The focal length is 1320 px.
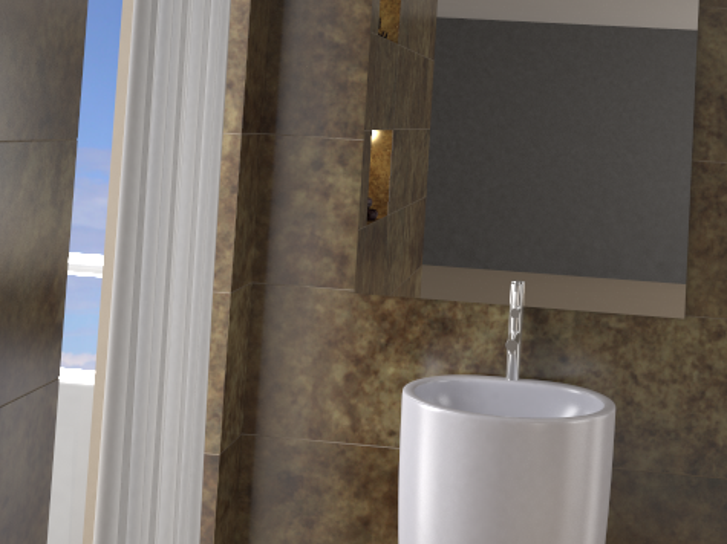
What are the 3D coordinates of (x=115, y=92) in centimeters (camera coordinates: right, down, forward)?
(-56, -41, 299)

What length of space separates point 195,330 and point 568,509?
83cm

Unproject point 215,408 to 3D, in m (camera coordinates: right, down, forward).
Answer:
(-0.33, 0.29, 3.07)

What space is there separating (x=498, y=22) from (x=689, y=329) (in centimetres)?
83

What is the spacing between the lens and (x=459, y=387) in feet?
10.2

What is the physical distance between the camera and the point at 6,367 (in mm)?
1860

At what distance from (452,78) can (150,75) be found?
43.2 inches

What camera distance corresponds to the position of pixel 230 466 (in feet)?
10.5

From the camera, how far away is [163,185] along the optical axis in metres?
2.31

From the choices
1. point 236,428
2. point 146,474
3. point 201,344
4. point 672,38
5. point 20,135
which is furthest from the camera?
point 236,428

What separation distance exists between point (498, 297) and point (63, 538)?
1.10 metres

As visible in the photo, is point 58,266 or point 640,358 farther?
point 640,358

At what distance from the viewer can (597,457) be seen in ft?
9.23

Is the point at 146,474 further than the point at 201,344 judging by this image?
No

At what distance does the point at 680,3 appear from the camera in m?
3.00

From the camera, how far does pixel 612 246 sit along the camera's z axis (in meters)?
3.09

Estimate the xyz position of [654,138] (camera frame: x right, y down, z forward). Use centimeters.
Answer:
(67, -31, 304)

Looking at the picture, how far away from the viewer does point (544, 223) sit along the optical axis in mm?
3104

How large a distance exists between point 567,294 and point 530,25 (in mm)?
632

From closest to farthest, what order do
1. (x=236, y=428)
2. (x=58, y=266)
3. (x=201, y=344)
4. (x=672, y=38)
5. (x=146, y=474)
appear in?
(x=58, y=266) → (x=146, y=474) → (x=201, y=344) → (x=672, y=38) → (x=236, y=428)

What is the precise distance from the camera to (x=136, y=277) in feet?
7.22

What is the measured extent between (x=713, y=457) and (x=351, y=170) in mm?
1058

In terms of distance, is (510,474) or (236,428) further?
(236,428)
